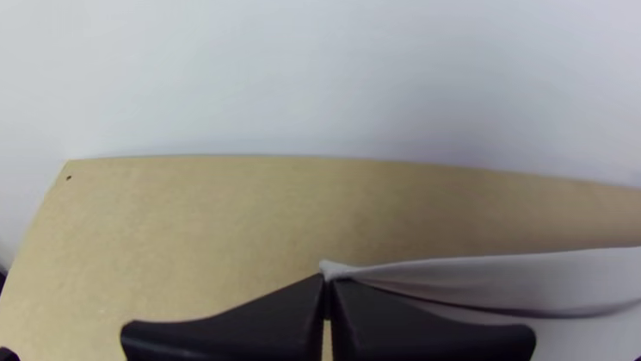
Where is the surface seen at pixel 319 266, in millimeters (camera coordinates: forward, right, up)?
(170, -1, -51)

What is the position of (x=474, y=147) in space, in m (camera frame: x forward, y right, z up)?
(0.259, 0.147, 0.034)

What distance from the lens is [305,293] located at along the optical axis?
0.078 m

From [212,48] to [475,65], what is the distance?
0.196 meters

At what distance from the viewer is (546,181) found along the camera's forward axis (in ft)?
0.801

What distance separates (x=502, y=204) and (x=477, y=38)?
0.137m

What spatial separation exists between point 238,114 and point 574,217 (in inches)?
12.79

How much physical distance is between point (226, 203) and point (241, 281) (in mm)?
62

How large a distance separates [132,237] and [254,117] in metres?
0.131

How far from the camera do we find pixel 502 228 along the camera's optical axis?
19.9 centimetres

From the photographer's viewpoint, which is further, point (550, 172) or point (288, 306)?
point (550, 172)

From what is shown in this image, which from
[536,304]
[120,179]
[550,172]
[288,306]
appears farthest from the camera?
[550,172]

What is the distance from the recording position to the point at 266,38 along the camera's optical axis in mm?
184

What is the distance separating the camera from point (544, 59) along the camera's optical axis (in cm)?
18.6

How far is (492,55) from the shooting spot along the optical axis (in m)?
0.191

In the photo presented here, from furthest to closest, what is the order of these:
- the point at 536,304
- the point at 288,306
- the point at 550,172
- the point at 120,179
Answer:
the point at 550,172
the point at 120,179
the point at 536,304
the point at 288,306

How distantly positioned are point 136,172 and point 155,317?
13.5cm

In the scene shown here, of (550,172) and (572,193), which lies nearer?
(572,193)

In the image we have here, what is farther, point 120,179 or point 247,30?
point 120,179

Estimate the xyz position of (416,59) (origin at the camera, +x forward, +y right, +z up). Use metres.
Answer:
(0.198, 0.070, 0.090)

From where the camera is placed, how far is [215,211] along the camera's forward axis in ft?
0.651

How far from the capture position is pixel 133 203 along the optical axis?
0.200 metres

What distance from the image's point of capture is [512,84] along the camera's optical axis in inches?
8.17
